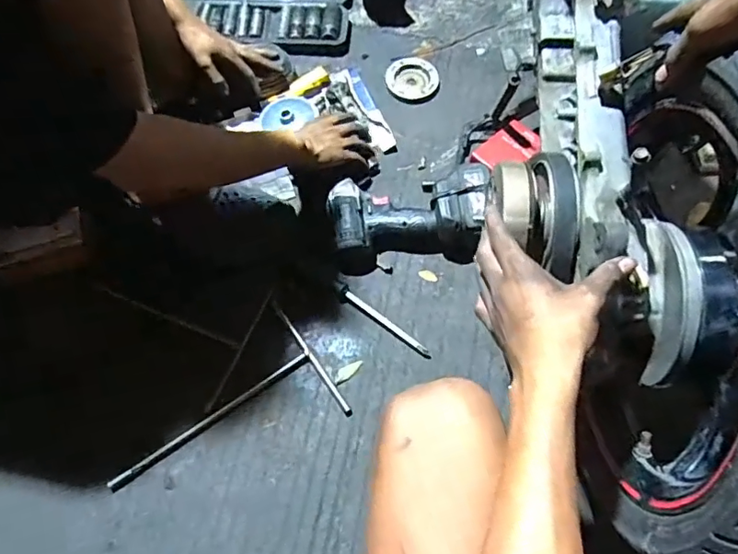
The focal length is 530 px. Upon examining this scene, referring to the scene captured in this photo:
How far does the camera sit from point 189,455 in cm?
69.9

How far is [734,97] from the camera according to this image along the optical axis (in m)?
0.362

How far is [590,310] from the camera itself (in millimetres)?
396

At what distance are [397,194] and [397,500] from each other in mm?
552

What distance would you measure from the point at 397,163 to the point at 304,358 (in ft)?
1.163

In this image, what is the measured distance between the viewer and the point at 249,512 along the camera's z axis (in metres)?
0.670

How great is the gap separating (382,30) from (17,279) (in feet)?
2.405

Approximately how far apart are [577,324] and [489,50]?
722 millimetres

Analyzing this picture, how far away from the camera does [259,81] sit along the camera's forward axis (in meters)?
0.887

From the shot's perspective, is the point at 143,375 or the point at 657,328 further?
the point at 143,375

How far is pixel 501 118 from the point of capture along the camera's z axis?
0.838m

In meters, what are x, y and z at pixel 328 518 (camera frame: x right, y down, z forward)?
(-0.051, 0.302, 0.663)

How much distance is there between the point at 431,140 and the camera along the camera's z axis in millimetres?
893

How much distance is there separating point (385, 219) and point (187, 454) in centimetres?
41.8

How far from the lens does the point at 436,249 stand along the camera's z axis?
2.606ft

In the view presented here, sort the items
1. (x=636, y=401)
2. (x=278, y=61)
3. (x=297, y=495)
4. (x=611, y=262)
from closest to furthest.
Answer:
(x=611, y=262) < (x=636, y=401) < (x=297, y=495) < (x=278, y=61)

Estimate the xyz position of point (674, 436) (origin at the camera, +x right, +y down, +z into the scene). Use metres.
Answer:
(0.331, 0.173, 0.577)

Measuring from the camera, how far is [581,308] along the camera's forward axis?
15.59 inches

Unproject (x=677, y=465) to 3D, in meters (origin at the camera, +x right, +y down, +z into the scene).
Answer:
(0.286, 0.175, 0.493)

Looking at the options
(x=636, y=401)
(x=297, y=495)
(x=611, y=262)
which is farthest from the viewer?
(x=297, y=495)

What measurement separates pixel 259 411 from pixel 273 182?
0.355 metres

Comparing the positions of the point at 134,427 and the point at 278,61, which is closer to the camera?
the point at 134,427

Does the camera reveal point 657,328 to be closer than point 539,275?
No
